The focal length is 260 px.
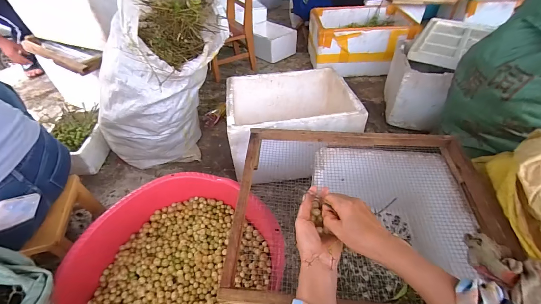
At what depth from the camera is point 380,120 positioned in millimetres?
1350

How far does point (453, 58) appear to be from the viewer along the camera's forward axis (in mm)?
1162

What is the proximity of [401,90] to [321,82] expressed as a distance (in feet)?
1.225

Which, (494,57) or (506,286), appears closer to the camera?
(506,286)

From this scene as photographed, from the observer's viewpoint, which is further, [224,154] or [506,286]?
[224,154]

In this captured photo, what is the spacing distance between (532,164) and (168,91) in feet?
2.861

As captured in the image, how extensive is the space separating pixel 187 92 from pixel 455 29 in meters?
1.382

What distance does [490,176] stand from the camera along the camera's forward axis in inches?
25.35

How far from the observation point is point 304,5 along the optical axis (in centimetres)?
184.5

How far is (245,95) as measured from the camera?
1170 millimetres

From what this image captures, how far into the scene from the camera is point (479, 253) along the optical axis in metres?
0.502

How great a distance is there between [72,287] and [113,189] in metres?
0.556

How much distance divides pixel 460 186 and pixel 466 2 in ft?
6.546

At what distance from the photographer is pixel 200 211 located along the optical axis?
0.742 metres

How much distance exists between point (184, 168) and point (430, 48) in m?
1.267

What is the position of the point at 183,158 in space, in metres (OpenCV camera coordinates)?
(-0.388, 0.030, 1.158)

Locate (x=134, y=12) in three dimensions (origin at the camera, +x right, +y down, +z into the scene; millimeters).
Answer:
(-381, -390, 728)

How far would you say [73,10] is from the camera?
1219 millimetres

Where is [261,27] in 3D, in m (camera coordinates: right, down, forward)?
(-0.070, -0.963, 2.011)

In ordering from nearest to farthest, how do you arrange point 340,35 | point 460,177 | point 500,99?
point 460,177, point 500,99, point 340,35

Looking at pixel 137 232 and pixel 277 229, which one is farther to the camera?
pixel 137 232

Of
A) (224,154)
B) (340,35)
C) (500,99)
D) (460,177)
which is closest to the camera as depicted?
(460,177)

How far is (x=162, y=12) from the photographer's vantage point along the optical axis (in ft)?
2.620
